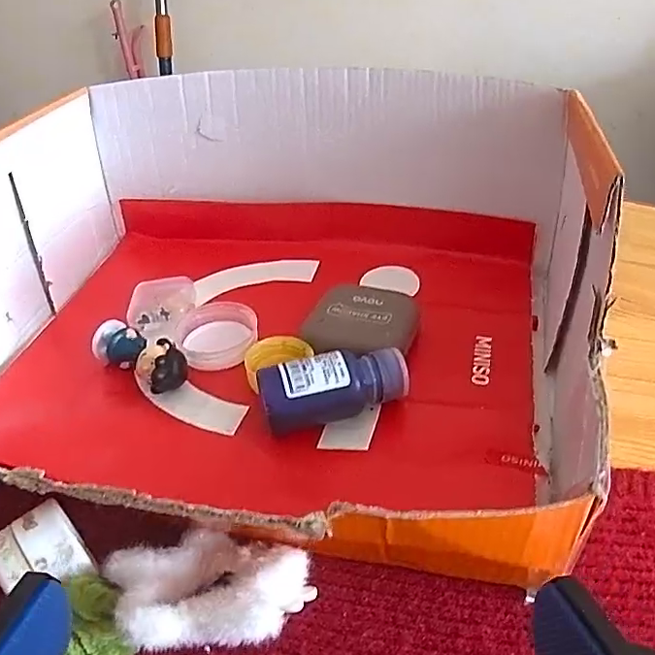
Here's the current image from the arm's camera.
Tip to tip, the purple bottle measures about 59 mm.
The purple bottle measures 27 mm across.
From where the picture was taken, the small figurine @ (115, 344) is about 272 mm away.
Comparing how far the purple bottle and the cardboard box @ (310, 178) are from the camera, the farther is the cardboard box.
